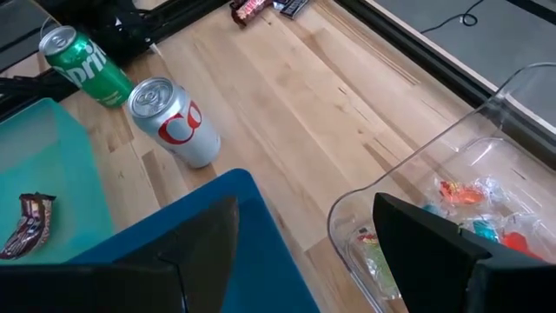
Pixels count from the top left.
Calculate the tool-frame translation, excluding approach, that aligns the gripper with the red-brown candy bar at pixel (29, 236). 0.35 meters left and 0.18 meters down.
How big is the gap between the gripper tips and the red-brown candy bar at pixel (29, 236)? 0.45 meters.
